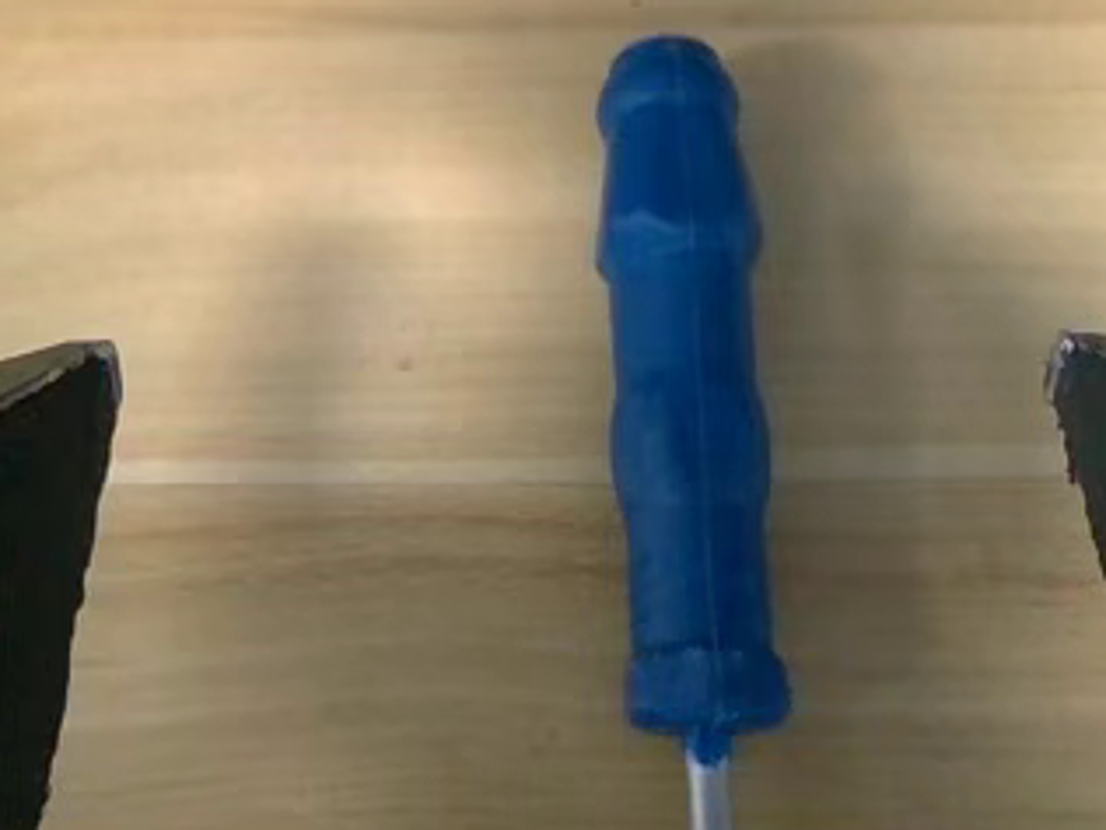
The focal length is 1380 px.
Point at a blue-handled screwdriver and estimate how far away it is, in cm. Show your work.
Pixel: (691, 415)
Edges: (628, 571), (767, 563)
Apparent span = √((767 − 628)² + (571 − 563)²) = 139 px
Physical span ≈ 1.5 cm
Distance from the camera = focal length × physical span ÷ apparent span = 1380 × 1.5 ÷ 139 = 14.9 cm
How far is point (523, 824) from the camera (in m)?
0.156
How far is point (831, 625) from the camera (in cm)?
16.3
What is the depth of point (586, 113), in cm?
19.3
